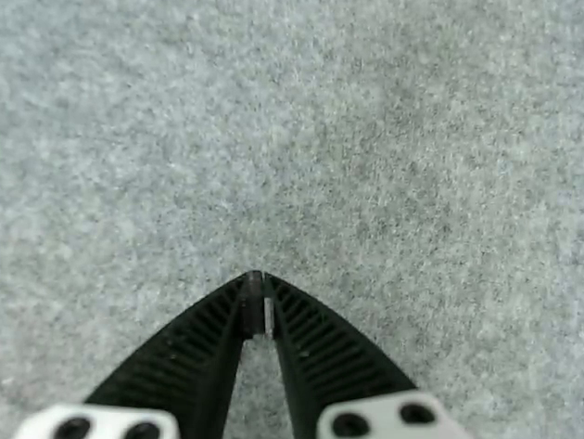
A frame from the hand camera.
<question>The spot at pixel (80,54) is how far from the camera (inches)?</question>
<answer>Approx. 4.9 in</answer>
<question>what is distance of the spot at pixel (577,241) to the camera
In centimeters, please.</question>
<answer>Approx. 17.3 cm</answer>
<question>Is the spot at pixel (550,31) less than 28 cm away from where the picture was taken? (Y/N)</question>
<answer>Y</answer>
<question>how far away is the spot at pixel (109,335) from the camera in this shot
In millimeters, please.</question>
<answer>Approx. 128 mm</answer>
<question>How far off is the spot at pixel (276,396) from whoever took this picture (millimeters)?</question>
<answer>Approx. 141 mm</answer>
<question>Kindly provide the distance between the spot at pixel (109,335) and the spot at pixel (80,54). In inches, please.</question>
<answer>Approx. 3.3 in</answer>
